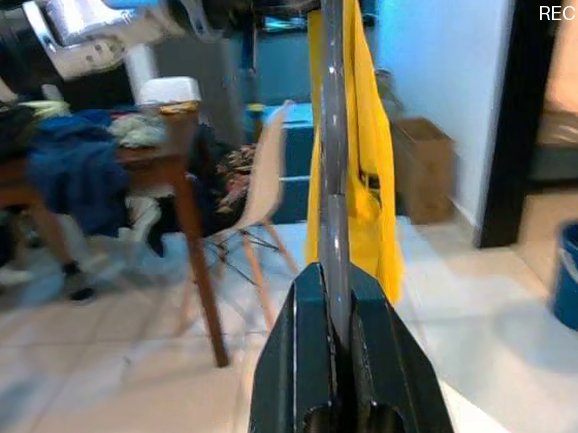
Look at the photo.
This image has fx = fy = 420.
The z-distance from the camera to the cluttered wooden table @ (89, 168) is 90 cm.
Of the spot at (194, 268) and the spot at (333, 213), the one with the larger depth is the spot at (194, 268).
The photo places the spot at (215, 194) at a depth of 111 cm.
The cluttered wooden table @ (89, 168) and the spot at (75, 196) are 7 cm apart.
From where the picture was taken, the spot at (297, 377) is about 7 cm away.
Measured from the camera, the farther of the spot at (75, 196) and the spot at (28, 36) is the spot at (75, 196).
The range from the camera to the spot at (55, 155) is 92 cm.
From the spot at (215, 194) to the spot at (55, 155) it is 38 cm.
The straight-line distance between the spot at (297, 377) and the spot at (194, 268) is 103 cm.
